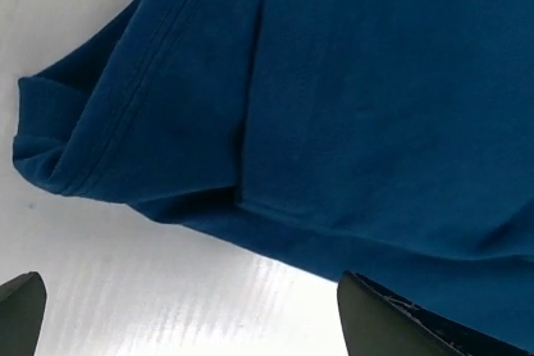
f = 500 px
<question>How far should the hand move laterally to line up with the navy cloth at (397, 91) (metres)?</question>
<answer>right: 0.076 metres</answer>
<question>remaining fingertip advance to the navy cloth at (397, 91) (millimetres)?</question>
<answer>74 millimetres</answer>
